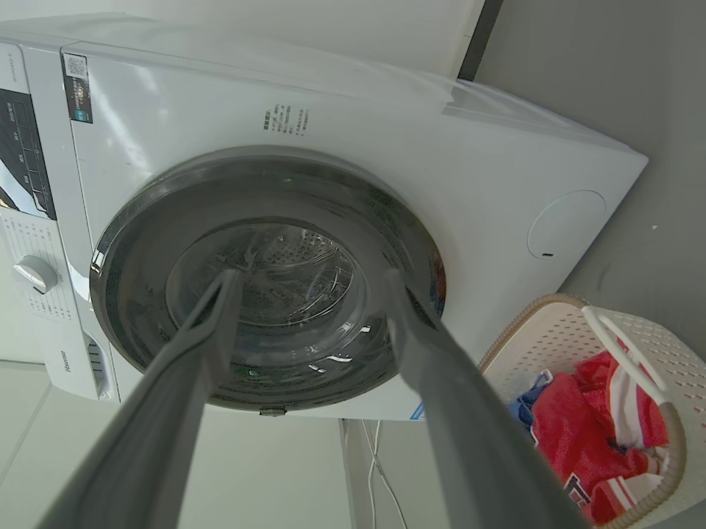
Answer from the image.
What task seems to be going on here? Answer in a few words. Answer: Doing the laundry
Give an estimate of the distance between the door at (280, 293) and the spot at pixel (285, 339). In centimetres, please. Return JSON. Answer: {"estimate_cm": 10.5}
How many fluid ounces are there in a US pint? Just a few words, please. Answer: 16 fluid ounces
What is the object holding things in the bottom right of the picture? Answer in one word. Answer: Basket
Straight-line distance, the spot at pixel (351, 160) to the spot at pixel (367, 323)? In centimetres, please. Return JSON. Answer: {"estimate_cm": 26.7}
What distance separates the door at (280, 293) from the camera? In centimetres, please. Return JSON. Answer: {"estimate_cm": 58.7}
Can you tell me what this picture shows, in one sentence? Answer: A gripper's two grey fingers reach toward a white front-loading washing machine, with a basket of red, white and blue clothes beside it, all seen in a sideways view.
What's the distance from my viewpoint to the spot at pixel (351, 160)? In centimetres, please. Return JSON. Answer: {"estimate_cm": 42.5}
